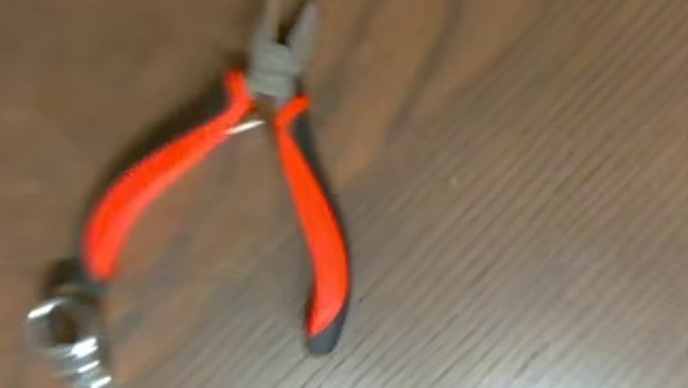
* **the spot at pixel <26, 69> camera depth:** 21.9 cm
* **the spot at pixel <623, 276> distance from lens:** 22.8 cm
* **measured depth of the spot at pixel <640, 160>:** 22.3 cm
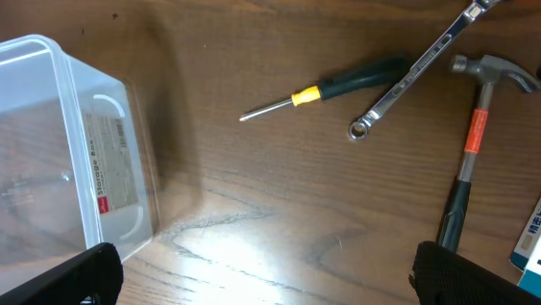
* **the spot at pixel <312, 76> camera depth:** 27.9 cm
* **the spot at pixel <199, 97> distance from lens:** 29.3 cm
* **measured depth of the spot at pixel <242, 251>:** 28.7 cm
